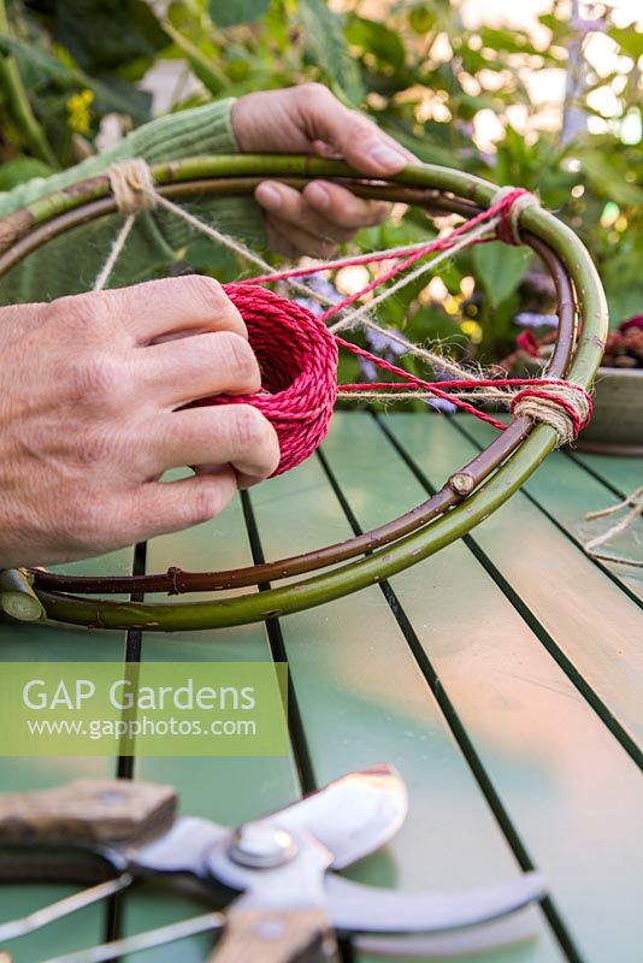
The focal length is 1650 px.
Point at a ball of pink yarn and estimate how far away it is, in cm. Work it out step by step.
Pixel: (289, 371)
Opposite edges: (265, 289), (308, 455)
Apparent size = √((308 - 265)² + (455 - 289)²) = 171 px
Physical size ≈ 7.2 cm
Distance from the camera = focal length · physical size / apparent size = 1650 · 7.2 / 171 = 69.5 cm
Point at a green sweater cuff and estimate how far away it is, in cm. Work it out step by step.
Pixel: (194, 143)
Opposite edges: (173, 113), (251, 244)
Apparent size = √((251 - 173)² + (244 - 113)²) = 152 px
Physical size ≈ 8.9 cm
Distance from the camera = focal length · physical size / apparent size = 1650 · 8.9 / 152 = 96.6 cm
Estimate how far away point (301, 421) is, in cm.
67.3
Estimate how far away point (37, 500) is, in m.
0.633
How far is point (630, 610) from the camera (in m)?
0.763
